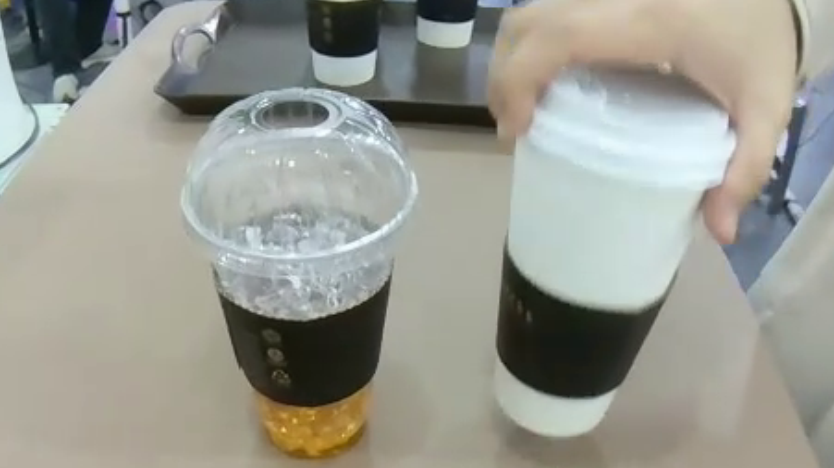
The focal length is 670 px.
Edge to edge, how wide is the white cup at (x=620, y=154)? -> 7.1cm.
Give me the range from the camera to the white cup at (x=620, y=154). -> 21.8cm.
